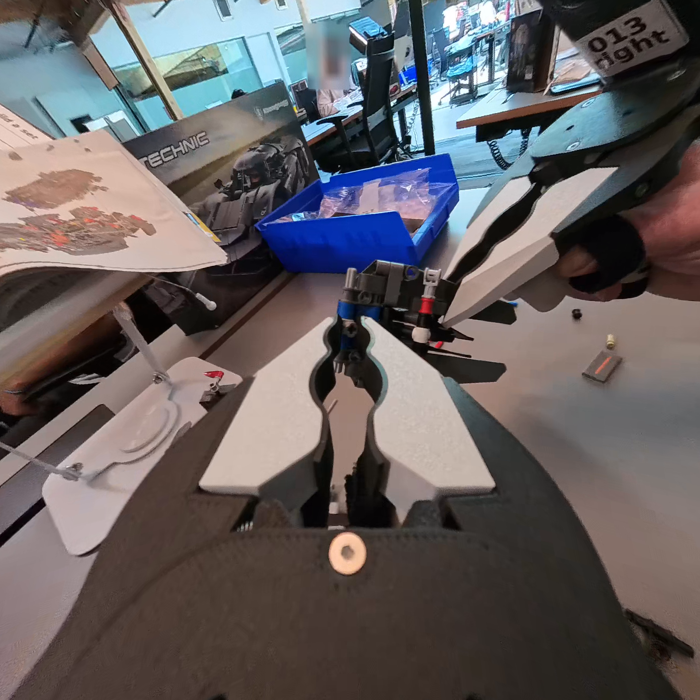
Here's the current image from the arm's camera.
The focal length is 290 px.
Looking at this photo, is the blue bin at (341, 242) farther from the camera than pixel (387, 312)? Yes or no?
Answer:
Yes
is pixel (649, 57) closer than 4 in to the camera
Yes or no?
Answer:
No
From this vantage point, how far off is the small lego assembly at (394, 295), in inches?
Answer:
6.1 in
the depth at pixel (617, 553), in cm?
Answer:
17.1 cm
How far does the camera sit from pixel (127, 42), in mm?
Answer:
4854 mm
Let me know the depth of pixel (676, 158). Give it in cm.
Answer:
12.3 cm
